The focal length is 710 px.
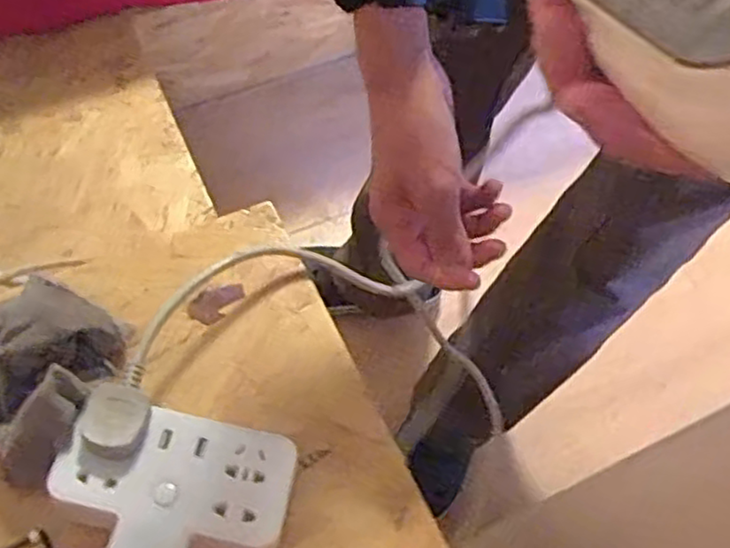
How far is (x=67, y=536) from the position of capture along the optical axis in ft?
1.365

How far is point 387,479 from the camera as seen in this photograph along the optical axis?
1.513ft

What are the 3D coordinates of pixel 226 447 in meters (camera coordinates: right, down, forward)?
(-0.085, 0.106, 0.426)

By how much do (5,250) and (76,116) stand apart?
0.232m

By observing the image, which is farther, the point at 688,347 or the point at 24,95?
the point at 688,347

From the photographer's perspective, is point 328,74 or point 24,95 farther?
point 328,74

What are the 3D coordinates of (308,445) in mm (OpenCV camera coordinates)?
(-38, 114, 467)

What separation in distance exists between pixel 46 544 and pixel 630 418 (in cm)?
85.3

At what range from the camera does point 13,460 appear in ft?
1.339

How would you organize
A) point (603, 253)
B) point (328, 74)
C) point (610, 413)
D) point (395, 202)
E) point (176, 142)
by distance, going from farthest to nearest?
point (328, 74) > point (610, 413) > point (176, 142) > point (603, 253) > point (395, 202)

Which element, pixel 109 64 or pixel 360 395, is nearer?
pixel 360 395

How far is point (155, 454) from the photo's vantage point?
41.3 centimetres

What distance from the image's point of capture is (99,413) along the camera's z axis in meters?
0.407

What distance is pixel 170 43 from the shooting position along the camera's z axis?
3.606ft

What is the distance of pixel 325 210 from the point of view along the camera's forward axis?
3.984 feet

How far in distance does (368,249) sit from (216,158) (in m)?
0.400

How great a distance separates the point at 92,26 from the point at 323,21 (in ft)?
1.425

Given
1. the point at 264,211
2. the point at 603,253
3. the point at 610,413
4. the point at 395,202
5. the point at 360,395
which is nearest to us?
the point at 395,202

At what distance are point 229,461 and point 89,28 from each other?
823mm

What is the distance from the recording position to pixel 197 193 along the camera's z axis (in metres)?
0.871

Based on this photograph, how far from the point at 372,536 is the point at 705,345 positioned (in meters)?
0.838

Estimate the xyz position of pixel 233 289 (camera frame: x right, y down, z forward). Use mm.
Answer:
(-98, 11, 515)

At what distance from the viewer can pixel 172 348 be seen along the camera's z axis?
48.9cm
